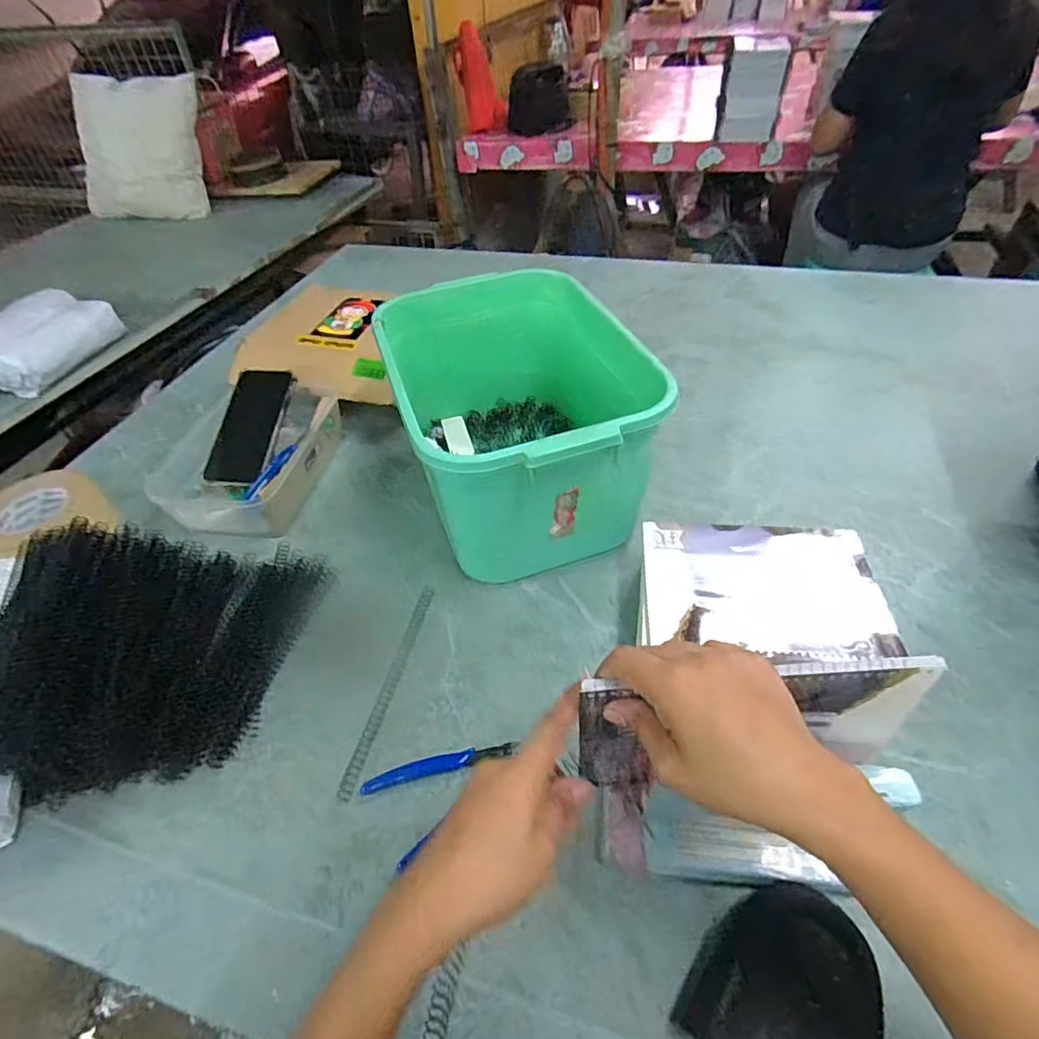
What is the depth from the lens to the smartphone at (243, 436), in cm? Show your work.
Opposite edges: (270, 371), (228, 486)
Real size parallel to the image plane: about 15.4 cm
Apparent size = sqrt((270 - 228)^2 + (486 - 371)^2) = 122 px
Focal length: about 560 px
Distance from the camera = focal length * real size / apparent size = 560 * 15.4 / 122 = 70.7 cm
